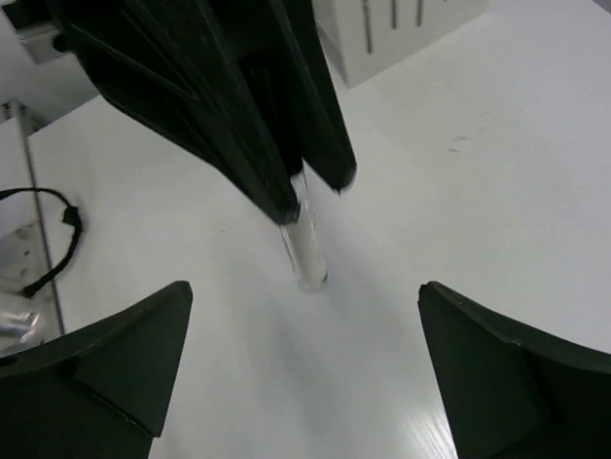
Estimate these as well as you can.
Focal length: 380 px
> Give me the depth of the spot at pixel 332,33.
40.8 cm
> please estimate depth for the spot at pixel 577,236
33.9 cm
> Calculate the distance from the spot at pixel 69,249 to the spot at pixel 248,107.
45.7 cm
> What's the depth to the spot at pixel 69,249?
45.7 cm
> Let me know the depth of the spot at pixel 399,181.
40.2 cm
